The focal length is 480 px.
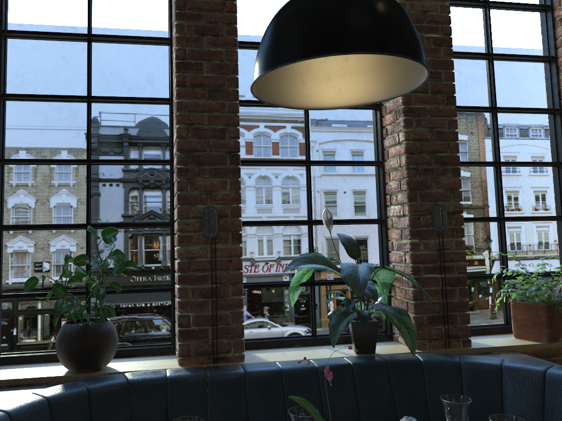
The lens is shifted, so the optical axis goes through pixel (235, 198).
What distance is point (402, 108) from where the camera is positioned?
8.57 feet

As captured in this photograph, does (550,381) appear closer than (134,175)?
Yes

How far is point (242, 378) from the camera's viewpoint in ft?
7.06

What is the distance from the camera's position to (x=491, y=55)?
9.88 ft

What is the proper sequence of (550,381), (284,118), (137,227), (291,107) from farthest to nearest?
(284,118) → (137,227) → (550,381) → (291,107)

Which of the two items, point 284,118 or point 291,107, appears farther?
point 284,118

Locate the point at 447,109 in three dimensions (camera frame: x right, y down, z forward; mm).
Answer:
(1157, -484, 2637)

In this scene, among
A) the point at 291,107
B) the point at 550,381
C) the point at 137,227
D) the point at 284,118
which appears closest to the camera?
the point at 291,107

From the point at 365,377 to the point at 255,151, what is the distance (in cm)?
130

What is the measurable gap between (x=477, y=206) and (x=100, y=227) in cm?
221

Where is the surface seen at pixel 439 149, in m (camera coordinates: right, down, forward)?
(1.10, -0.26, 2.61)

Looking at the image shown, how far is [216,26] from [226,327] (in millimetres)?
1506

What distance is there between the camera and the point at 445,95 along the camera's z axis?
2.66m

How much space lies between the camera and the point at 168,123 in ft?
8.74

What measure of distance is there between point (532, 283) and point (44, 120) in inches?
110

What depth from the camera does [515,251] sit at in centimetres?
295

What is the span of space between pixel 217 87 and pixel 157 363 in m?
1.39

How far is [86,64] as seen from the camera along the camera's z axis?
262 centimetres

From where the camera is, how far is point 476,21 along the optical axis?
3056 mm

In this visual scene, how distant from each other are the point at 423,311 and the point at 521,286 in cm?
82

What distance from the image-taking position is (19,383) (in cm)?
212

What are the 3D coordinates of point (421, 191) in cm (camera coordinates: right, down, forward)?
(99, -3, 257)

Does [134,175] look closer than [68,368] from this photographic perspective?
No
